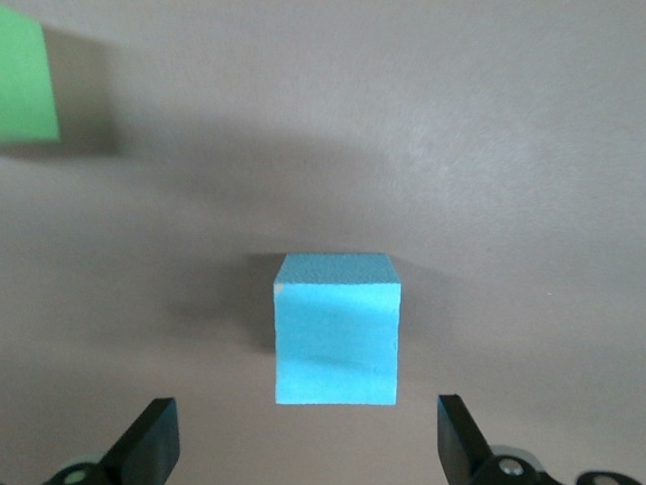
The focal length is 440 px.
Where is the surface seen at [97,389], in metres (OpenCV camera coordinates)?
(-0.140, 0.091, 0.277)

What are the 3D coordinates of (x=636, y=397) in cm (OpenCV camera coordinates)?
(19.2, 9.5, 26.2)

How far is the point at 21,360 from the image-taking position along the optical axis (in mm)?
275

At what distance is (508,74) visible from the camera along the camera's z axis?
0.232 m

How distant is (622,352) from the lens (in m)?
0.257

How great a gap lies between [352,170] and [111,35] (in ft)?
0.485

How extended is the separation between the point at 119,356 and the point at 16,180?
0.385ft

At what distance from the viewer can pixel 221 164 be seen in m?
0.248

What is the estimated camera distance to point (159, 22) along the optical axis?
0.773 feet

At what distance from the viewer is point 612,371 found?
260mm

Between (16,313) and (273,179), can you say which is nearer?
(273,179)

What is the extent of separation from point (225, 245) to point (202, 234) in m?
0.015

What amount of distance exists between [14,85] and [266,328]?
17.9cm

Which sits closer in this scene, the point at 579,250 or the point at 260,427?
the point at 579,250

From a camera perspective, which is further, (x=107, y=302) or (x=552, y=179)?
(x=107, y=302)

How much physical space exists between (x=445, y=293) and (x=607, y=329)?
3.94 inches

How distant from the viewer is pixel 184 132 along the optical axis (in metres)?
0.246

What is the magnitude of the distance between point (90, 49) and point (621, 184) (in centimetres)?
30.1

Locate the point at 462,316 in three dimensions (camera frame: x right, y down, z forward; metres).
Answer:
(0.083, 0.044, 0.258)

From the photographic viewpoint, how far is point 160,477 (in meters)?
0.135

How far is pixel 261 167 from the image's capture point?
0.247 metres
